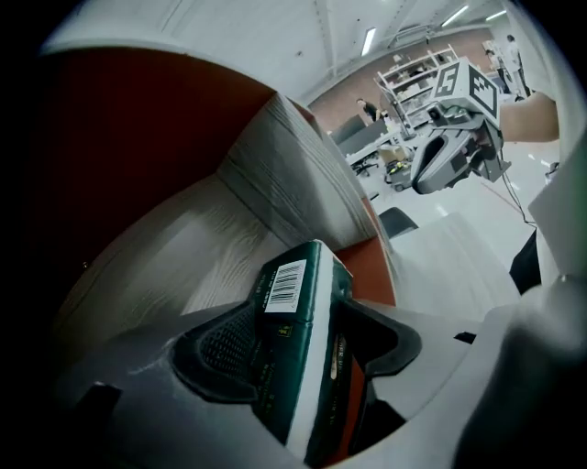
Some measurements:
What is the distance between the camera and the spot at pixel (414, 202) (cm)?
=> It's 152.7 centimeters away.
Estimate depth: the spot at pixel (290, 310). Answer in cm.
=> 8.5 centimeters, roughly.
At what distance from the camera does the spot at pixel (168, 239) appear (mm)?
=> Somewhere near 107 millimeters.
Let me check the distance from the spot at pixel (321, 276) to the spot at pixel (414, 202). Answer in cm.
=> I'd say 218.1 centimeters.
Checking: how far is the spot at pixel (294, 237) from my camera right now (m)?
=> Depth: 0.223 meters.
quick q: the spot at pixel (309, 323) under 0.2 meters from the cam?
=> Yes.
